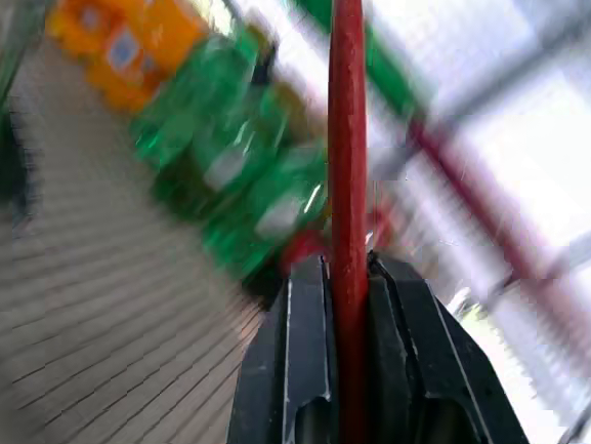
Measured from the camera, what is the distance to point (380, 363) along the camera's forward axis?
0.063 meters

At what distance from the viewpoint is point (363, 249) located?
2.97 inches

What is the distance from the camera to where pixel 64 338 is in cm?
23.3

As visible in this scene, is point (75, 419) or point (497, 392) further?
point (75, 419)

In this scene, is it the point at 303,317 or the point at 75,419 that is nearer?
the point at 303,317

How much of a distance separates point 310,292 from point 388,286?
1.6cm

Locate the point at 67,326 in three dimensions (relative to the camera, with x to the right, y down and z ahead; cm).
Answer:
(-13.6, 6.2, 23.9)

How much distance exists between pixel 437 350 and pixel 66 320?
0.796 ft

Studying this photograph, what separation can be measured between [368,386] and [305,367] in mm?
16

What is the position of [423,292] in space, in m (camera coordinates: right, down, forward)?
(0.024, 0.013, 0.074)

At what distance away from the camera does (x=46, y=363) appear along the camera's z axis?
21.6cm

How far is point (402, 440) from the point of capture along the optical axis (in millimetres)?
60

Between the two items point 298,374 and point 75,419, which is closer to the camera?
point 298,374

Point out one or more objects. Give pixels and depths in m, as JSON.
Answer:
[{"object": "opener", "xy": [347, 179], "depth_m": 0.077}]

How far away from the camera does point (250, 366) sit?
0.213 ft

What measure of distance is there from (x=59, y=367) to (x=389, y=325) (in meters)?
0.219

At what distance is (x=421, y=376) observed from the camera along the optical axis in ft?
0.196

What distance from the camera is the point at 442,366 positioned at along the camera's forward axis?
61mm
